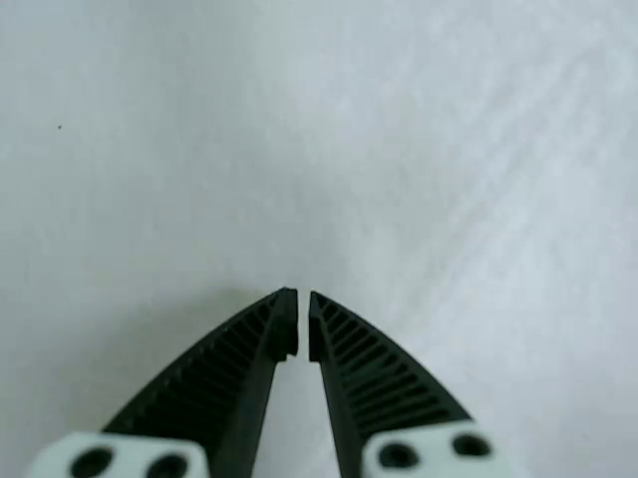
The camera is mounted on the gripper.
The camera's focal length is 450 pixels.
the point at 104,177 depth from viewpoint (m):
0.149
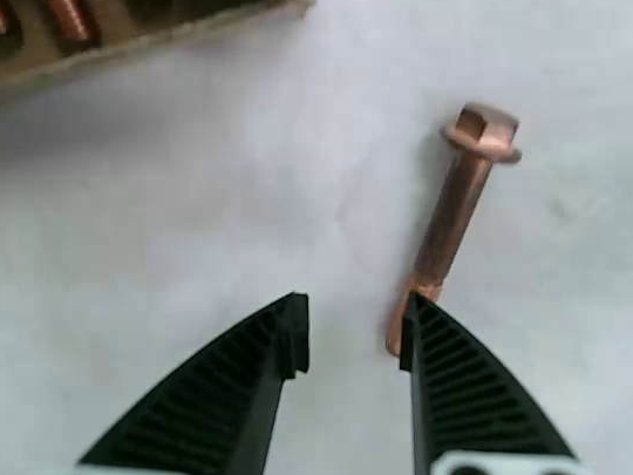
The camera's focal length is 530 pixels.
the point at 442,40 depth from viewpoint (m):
0.141
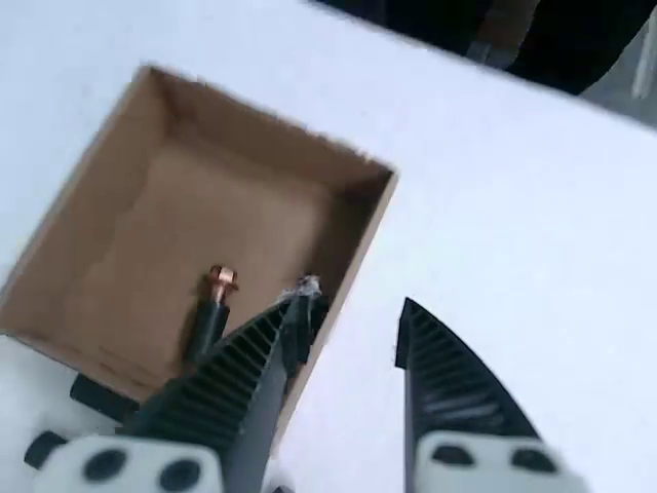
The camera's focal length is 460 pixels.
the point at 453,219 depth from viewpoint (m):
0.285
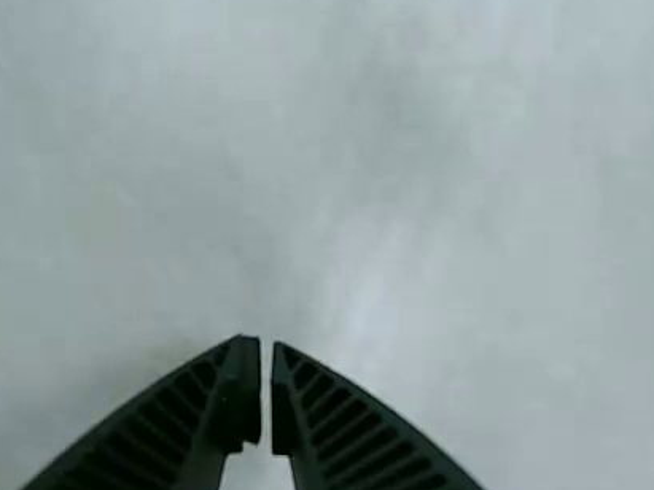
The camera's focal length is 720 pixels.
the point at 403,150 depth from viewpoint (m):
0.139
